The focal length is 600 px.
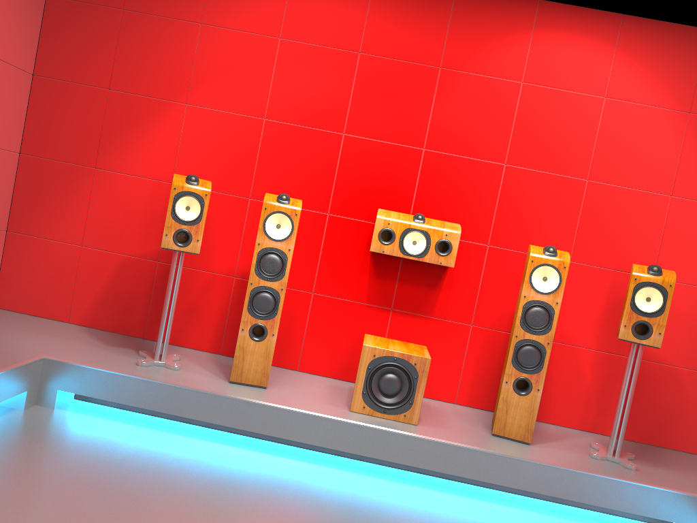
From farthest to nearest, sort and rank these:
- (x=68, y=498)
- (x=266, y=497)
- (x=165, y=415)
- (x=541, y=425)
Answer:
1. (x=541, y=425)
2. (x=165, y=415)
3. (x=266, y=497)
4. (x=68, y=498)

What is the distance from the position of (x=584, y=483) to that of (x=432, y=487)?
729mm

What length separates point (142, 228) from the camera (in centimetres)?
380

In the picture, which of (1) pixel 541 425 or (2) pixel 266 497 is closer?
(2) pixel 266 497

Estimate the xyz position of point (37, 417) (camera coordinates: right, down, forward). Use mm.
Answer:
(-1497, 753, 2909)

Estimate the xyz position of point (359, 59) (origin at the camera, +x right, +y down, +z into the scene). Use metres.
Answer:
(0.06, -1.23, 3.68)

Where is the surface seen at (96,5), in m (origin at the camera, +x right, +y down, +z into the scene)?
(-1.57, -1.59, 3.76)

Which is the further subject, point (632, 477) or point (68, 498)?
point (632, 477)

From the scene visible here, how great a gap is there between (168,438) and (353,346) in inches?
49.3

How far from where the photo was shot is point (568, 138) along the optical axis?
3.63 metres

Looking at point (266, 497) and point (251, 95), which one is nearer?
point (266, 497)

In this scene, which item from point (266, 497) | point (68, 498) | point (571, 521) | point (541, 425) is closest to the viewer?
point (68, 498)

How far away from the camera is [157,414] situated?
3231 millimetres

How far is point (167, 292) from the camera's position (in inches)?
130

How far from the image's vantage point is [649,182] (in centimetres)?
361

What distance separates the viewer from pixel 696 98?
3578mm

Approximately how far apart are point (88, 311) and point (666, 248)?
141 inches

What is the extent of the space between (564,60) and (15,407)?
3559 mm

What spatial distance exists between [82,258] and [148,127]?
0.93 metres

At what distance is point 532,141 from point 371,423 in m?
1.94

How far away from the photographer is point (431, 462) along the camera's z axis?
2.96m

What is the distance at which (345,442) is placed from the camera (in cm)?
298

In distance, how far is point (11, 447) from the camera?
2547 millimetres
